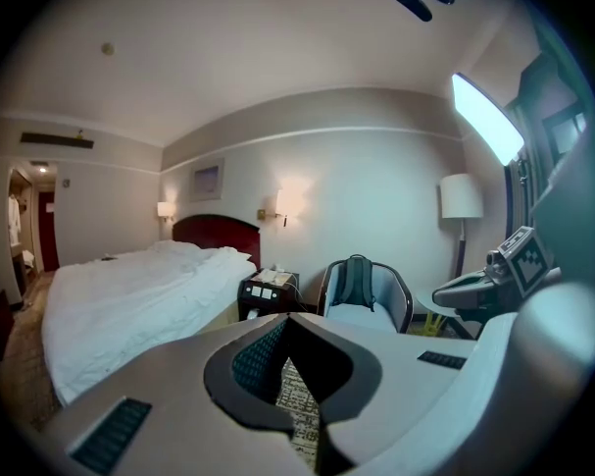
I'd like the distance from the camera to pixel (423, 228). 1.35 meters
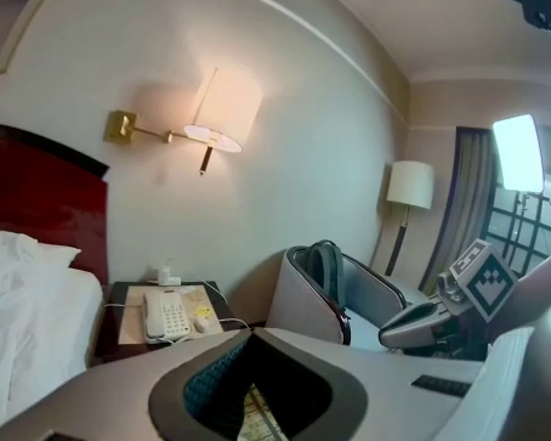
I'd like the distance from the camera to pixel (108, 150). 0.55 meters
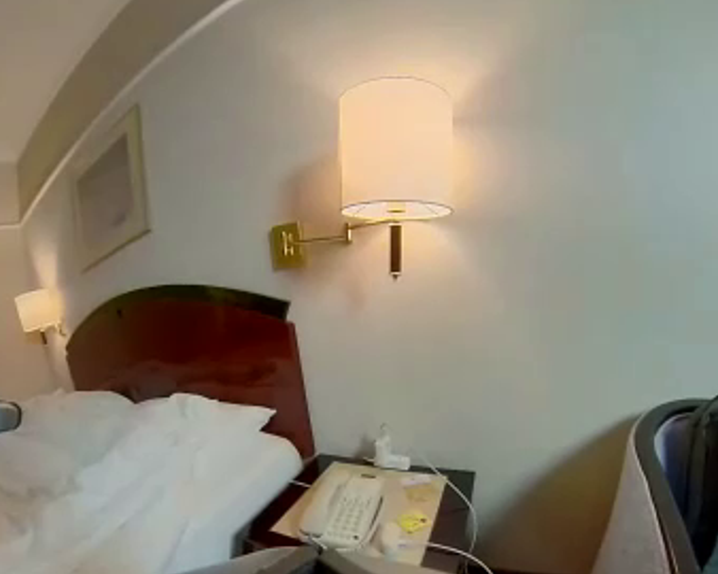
I'd like the distance from the camera to pixel (294, 109). 0.97 meters
